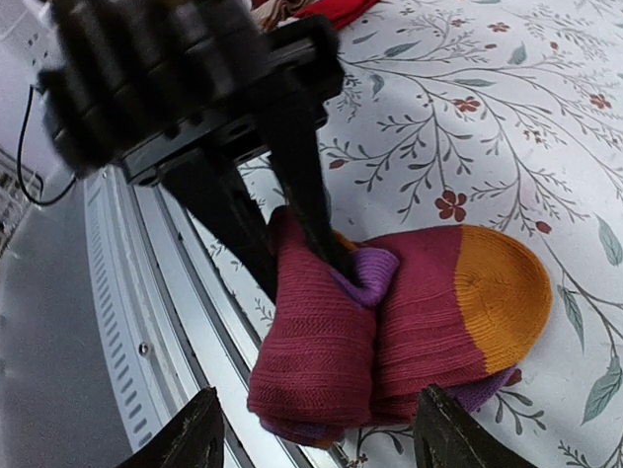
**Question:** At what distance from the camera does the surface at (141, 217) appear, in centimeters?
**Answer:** 28.5 cm

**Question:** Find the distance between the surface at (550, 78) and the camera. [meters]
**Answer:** 0.160 m

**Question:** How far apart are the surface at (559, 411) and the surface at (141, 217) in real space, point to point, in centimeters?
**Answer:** 33.0 cm

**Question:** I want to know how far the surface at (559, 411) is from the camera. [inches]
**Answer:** 3.8 in

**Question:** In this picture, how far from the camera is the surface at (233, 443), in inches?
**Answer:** 6.0 in

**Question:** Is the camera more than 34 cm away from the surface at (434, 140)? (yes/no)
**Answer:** No

